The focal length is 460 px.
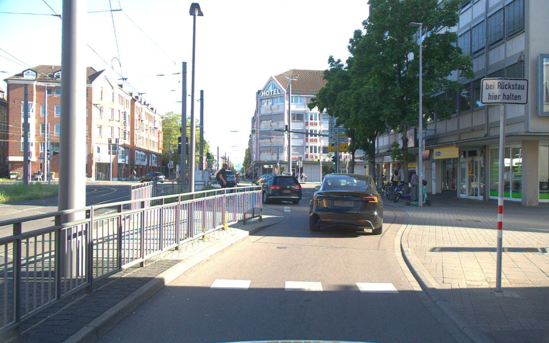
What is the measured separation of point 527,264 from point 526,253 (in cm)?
124

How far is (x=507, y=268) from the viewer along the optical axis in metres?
7.53

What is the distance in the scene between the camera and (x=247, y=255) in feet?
27.8

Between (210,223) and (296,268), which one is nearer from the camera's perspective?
(296,268)

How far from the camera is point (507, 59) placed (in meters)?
24.3

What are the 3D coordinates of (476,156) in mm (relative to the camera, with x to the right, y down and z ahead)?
(11784, -680, 27555)

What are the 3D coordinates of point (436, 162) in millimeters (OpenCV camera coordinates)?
(11322, -439, 33109)

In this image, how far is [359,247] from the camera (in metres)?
9.59

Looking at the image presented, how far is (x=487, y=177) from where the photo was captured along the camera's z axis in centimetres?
2592

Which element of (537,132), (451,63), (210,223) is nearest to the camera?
(210,223)

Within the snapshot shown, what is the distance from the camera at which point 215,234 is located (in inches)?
392

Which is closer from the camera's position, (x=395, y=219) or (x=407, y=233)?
(x=407, y=233)

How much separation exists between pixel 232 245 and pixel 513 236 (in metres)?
7.06

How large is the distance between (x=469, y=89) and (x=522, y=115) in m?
5.85

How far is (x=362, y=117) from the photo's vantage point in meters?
25.2

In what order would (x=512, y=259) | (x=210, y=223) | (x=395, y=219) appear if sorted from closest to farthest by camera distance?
(x=512, y=259) → (x=210, y=223) → (x=395, y=219)

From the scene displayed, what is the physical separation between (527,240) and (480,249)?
2248 millimetres

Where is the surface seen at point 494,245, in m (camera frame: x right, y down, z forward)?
(4.69, 1.60, 10.06)

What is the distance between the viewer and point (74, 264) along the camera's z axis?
4792 mm

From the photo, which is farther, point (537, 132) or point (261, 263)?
point (537, 132)

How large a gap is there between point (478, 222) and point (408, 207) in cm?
699

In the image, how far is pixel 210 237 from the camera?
972cm

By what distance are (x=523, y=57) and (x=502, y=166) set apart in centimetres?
599
